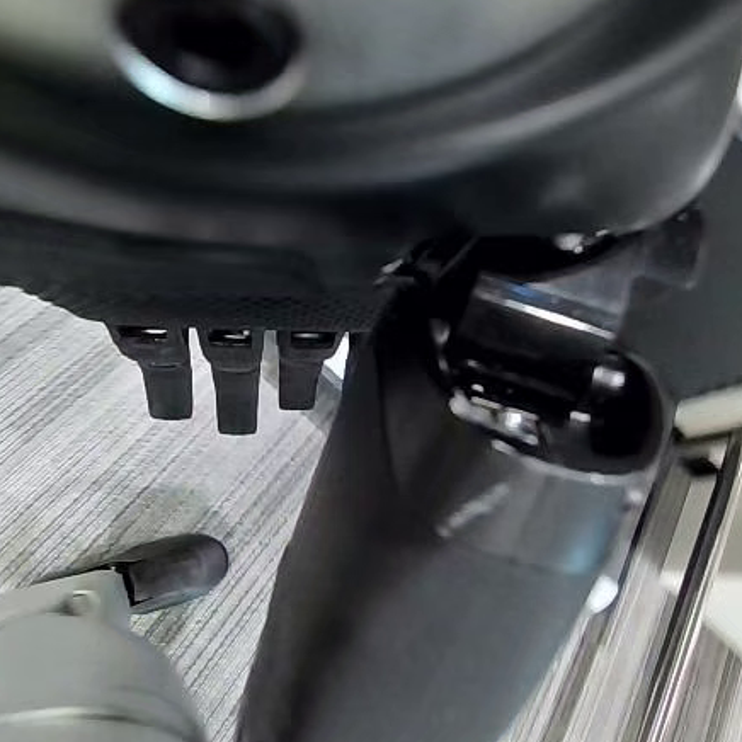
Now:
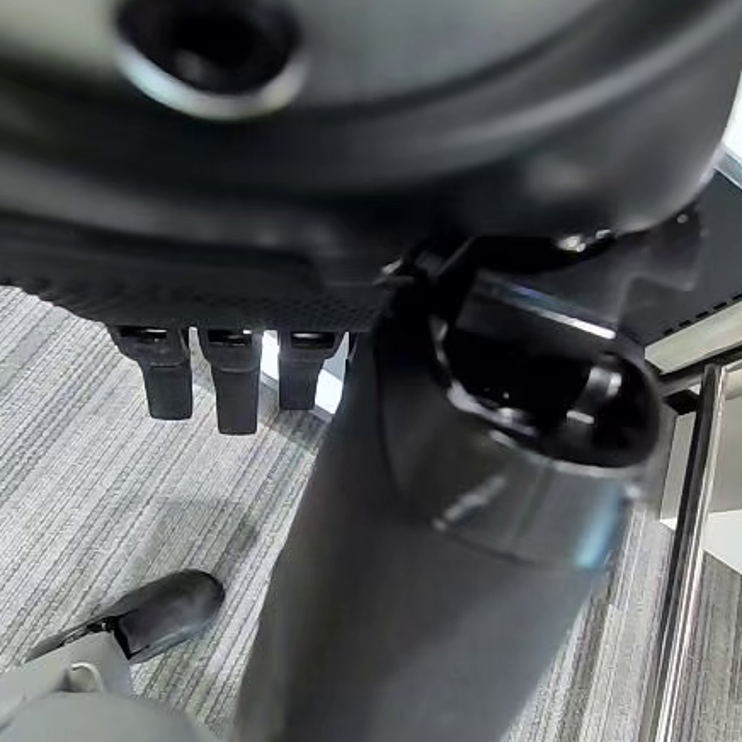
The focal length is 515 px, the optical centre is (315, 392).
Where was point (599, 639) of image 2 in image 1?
[585, 678]
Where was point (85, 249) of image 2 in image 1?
on the gripper
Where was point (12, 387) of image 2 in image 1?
[61, 324]
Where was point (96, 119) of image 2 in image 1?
on the gripper
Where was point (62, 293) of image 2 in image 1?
on the gripper
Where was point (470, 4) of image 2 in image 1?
on the gripper
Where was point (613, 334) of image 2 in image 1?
on the gripper
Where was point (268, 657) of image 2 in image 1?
on the gripper
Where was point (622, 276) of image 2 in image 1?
on the gripper
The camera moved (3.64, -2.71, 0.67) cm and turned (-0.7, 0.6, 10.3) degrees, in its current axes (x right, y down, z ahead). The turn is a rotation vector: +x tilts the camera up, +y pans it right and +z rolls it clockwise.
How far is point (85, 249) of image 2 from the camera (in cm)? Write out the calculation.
In image 1: it moves with the camera, so can't triangulate
Depth by eye ≈ 6.3 cm
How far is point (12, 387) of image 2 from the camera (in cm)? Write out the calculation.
In image 1: (61, 324)
Lens distortion: small
Without the rotation = (61, 324) rotated by (0.7, -0.6, -10.3) degrees = (45, 365)
Disparity in x = 45 − 12 = 33 px
Pixels from centre = 45 − 315 = -270 px
Depth = (focal length × move right − pixels from centre × move ahead) ÷ disparity = (515 × 3.64 − (-270) × 0.67) ÷ 33 = (1874.6 − (-180.9)) ÷ 33 = 2055.5 ÷ 33 = 62.3 cm
